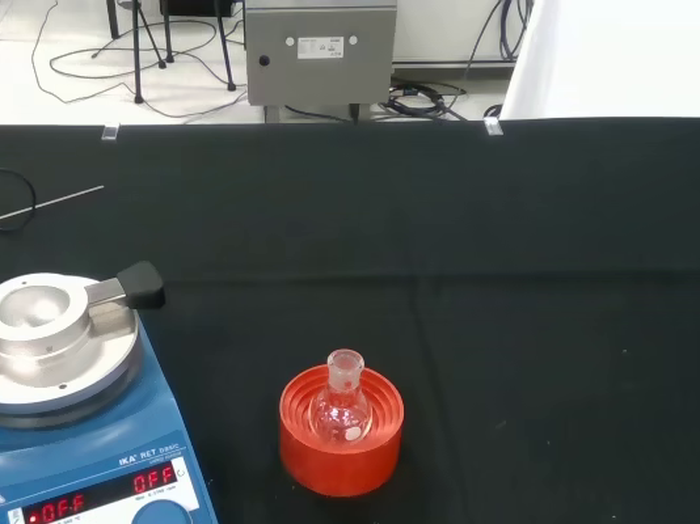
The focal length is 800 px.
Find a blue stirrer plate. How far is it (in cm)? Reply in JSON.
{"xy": [63, 446], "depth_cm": 57.4}
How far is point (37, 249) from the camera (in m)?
0.845
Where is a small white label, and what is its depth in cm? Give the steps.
Location: (327, 47)
Endpoints: (297, 48), (343, 47)
Size in pixels = sqrt((343 - 297)^2 + (48 - 47)^2) = 46 px
Real size ≈ 13.1 cm
Distance = focal length * real size / size in pixels = 800 * 13.1 / 46 = 227.8 cm
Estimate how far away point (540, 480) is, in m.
0.618
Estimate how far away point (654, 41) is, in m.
1.658
